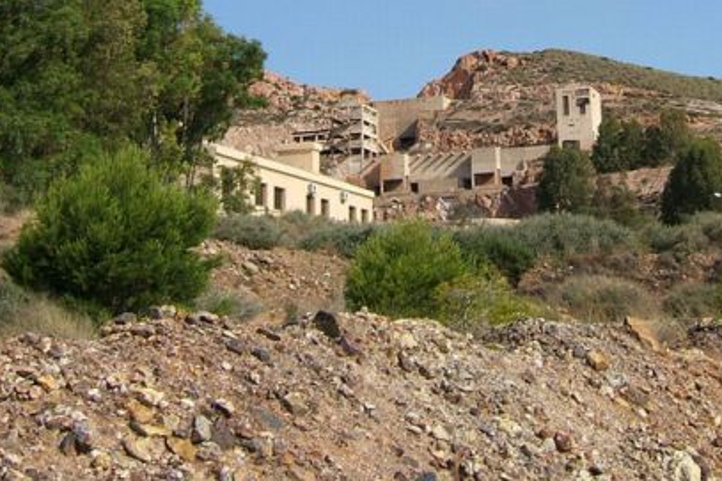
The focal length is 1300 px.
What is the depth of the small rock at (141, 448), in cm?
797.7
